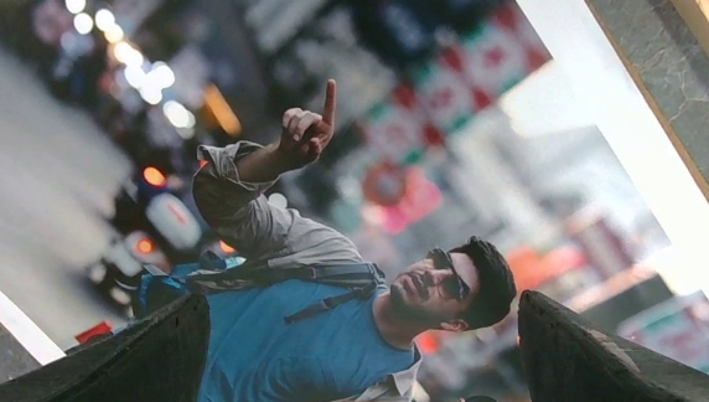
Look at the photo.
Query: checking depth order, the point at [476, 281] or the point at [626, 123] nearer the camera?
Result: Weighing the point at [476, 281] against the point at [626, 123] for camera distance, the nearer is the point at [626, 123].
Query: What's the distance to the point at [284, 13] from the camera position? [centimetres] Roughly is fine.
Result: The point at [284, 13] is at a depth of 19 centimeters.
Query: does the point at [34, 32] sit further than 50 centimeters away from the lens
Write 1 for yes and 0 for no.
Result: 0
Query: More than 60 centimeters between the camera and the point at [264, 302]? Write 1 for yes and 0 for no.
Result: 0
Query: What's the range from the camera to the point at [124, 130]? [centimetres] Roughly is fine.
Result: From where the picture was taken, the point at [124, 130] is about 22 centimeters away.
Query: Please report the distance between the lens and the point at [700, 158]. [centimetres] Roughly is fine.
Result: The z-distance from the camera to the point at [700, 158] is 18 centimeters.
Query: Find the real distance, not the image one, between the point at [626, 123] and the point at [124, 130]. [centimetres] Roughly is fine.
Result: As the crow flies, the point at [626, 123] to the point at [124, 130] is 19 centimeters.
